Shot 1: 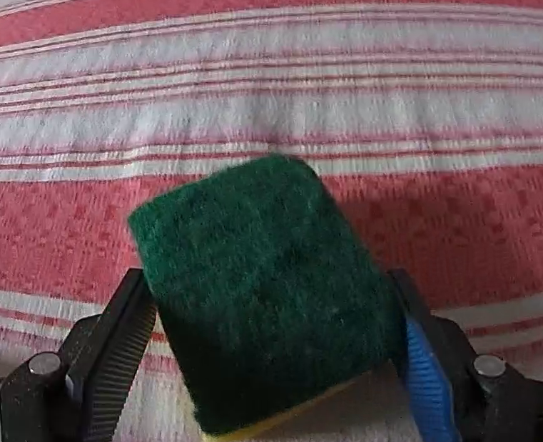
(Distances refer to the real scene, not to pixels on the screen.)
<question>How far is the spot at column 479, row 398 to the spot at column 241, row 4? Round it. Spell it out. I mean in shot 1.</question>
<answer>twenty-one centimetres</answer>
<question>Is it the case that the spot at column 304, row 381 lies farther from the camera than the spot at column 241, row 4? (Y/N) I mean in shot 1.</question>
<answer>N</answer>
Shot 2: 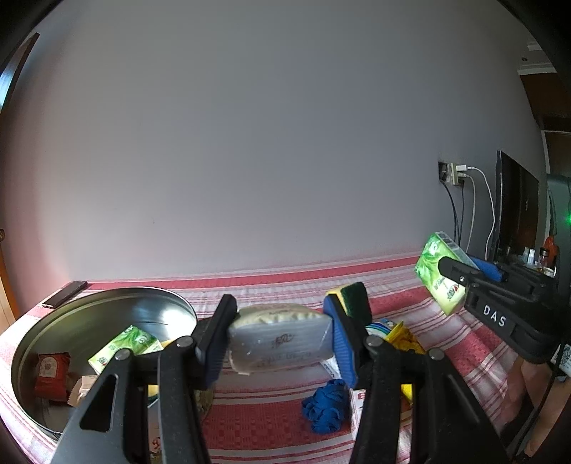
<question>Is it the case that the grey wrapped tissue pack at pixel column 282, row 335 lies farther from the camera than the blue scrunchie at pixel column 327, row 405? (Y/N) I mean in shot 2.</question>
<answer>N</answer>
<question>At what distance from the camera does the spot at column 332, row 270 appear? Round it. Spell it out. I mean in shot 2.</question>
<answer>forty-nine centimetres</answer>
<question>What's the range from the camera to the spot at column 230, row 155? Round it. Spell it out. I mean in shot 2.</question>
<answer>forty-five centimetres</answer>
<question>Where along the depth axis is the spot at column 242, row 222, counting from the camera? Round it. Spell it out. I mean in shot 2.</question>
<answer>forty-nine centimetres</answer>
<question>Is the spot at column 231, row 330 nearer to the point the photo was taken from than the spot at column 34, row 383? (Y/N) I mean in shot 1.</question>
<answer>N</answer>
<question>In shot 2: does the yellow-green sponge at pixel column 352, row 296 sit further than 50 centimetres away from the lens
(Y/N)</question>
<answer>N</answer>
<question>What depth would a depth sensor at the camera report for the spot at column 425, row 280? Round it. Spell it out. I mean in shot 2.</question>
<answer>eighteen centimetres</answer>
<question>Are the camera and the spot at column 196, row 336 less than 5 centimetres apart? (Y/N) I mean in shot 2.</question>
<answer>N</answer>
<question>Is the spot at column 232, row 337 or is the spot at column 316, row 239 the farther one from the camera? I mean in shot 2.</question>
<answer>the spot at column 316, row 239</answer>
